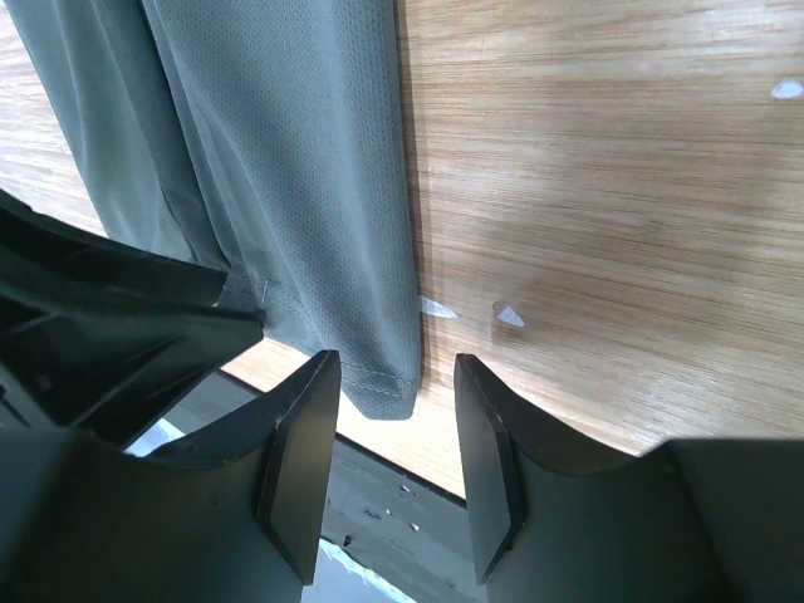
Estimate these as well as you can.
The cloth @ column 233, row 128 is out of line with the gripper, and to fix that it must be moved in the image to the right.
The depth of the cloth @ column 233, row 128 relative to the tiny white scrap @ column 780, row 93, from the camera's perspective: farther.
In the image, the cloth @ column 233, row 128 is, relative to the tiny white scrap @ column 780, row 93, on the left.
